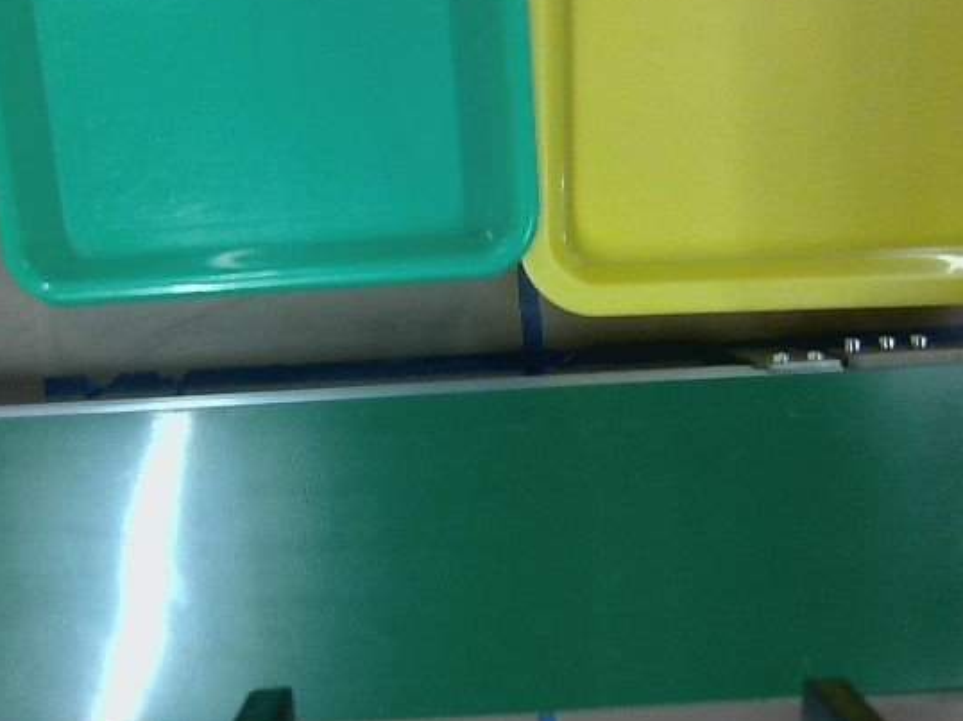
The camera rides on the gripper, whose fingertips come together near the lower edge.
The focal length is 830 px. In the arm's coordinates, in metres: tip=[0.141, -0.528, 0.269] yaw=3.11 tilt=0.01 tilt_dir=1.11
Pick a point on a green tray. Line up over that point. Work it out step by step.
Green tray: pixel (201, 133)
Going straight down, the gripper lands at: (512, 482)
Offset right in the image ≈ -0.142 m
Offset up in the image ≈ 0.160 m
Image right, in the arm's axes = (cos(yaw), sin(yaw)) = (cos(3.11), sin(3.11)) = (-1.000, 0.032)
Image up, in the arm's axes = (-sin(yaw), cos(yaw)) = (-0.032, -1.000)
Move = offset right × image right + offset up × image up = -0.142 × (-1.000, 0.032) + 0.160 × (-0.032, -1.000) = (0.137, -0.165) m
Goal = tip + move = (0.141, -0.528) + (0.137, -0.165) = (0.278, -0.693) m
Length of the move = √(0.137² + (-0.165)²) = 0.214 m
Lined up before moving (within 0.02 m)? 0.214 ≥ 0.02, so no
